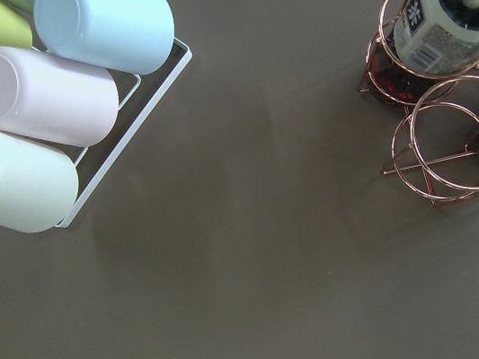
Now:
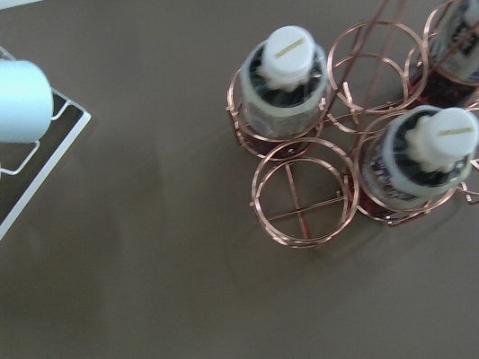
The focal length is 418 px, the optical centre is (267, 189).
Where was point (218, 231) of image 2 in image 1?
[331, 182]
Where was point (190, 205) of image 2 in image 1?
[301, 154]
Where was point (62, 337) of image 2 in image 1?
[166, 284]
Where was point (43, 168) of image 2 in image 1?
[146, 107]
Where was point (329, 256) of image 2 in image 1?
[453, 214]
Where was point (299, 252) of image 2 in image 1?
[423, 209]
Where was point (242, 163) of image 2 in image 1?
[359, 110]
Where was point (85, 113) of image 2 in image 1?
[188, 51]
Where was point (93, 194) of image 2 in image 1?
[196, 137]
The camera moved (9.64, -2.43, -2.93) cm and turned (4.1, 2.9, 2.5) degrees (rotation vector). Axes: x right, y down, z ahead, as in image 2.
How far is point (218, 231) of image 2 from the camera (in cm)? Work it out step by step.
Same point in image 1: (331, 182)
Lens distortion: small
Without the rotation = (331, 182) rotated by (-4.1, -2.9, -2.5) degrees = (310, 210)
Disparity in x = 310 - 218 = 92 px
Pixels from centre = 310 - 267 = 43 px
Depth = (focal length × move right - pixels from centre × move ahead) / disparity = (418 × 9.64 - 43 × (-2.93)) / 92 = (4029.52 - (-125.99)) / 92 = 4155.51 / 92 = 45.2 cm
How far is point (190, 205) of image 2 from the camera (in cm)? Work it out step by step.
Same point in image 1: (301, 154)
Lens distortion: small
Without the rotation = (301, 154) rotated by (-4.1, -2.9, -2.5) degrees = (279, 183)
Disparity in x = 279 - 190 = 89 px
Pixels from centre = 279 - 267 = 12 px
Depth = (focal length × move right - pixels from centre × move ahead) / disparity = (418 × 9.64 - 12 × (-2.93)) / 89 = (4029.52 - (-35.16)) / 89 = 4064.68 / 89 = 45.7 cm
